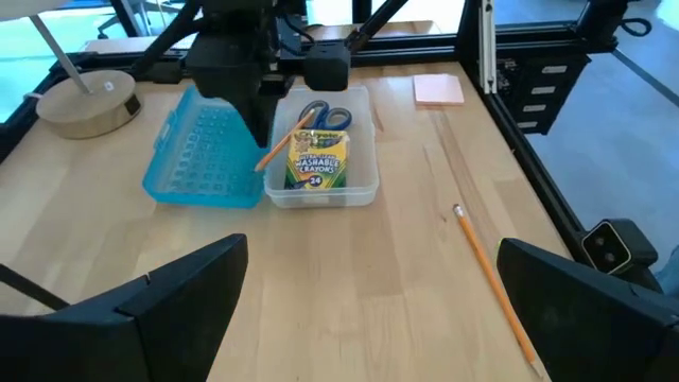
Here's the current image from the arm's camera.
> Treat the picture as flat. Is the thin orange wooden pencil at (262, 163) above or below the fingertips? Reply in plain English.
In the picture, the thin orange wooden pencil at (262, 163) is above the fingertips.
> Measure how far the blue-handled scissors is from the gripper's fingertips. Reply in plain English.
roughly 43.3 cm
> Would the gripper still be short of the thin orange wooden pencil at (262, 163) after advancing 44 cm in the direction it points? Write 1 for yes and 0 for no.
0
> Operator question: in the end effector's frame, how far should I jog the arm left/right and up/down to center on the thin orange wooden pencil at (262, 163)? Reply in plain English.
To line the gripper up with the thin orange wooden pencil at (262, 163) in its own frame, it should move 11.3 cm to the left and 5.7 cm down.
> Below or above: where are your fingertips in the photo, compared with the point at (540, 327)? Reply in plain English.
In the photo, the fingertips are above the point at (540, 327).
